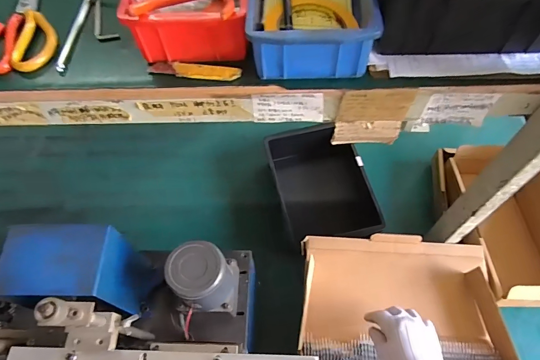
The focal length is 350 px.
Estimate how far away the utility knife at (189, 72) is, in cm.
39.6
